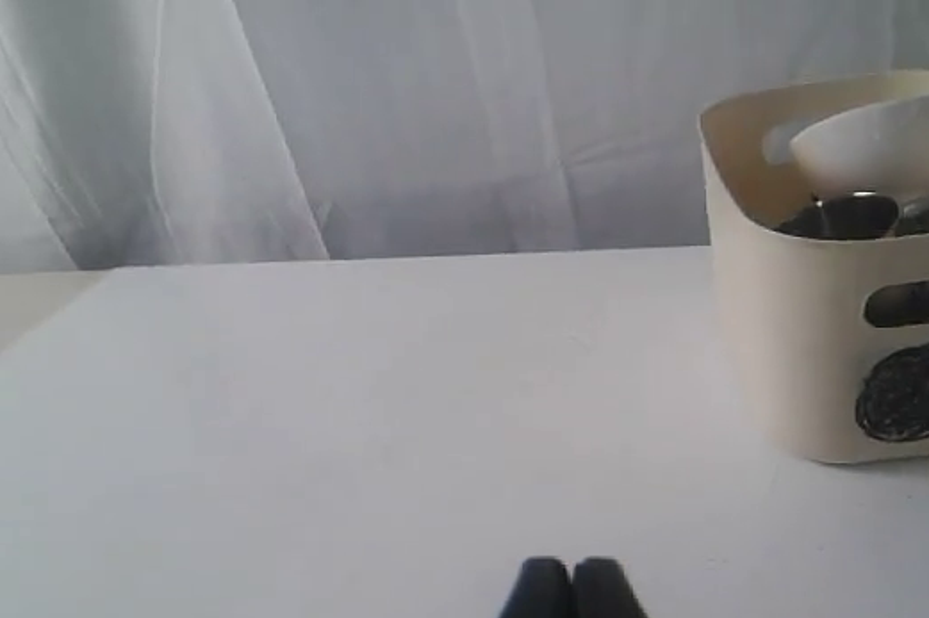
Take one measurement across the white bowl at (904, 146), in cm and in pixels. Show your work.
Actual size: about 5.6 cm
Opposite edges: (879, 102), (893, 197)
Size in pixels = sqrt((893 - 879)^2 + (197 - 102)^2) = 96 px
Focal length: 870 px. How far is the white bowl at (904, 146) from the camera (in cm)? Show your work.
Distance = focal length * actual size / size in pixels = 870 * 5.6 / 96 = 50.8 cm
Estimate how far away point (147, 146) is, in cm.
88.6
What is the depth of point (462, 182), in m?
0.838
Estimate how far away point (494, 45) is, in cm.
76.0
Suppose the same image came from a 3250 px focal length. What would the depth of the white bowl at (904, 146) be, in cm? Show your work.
Distance = focal length * actual size / size in pixels = 3250 * 5.6 / 96 = 189.6 cm
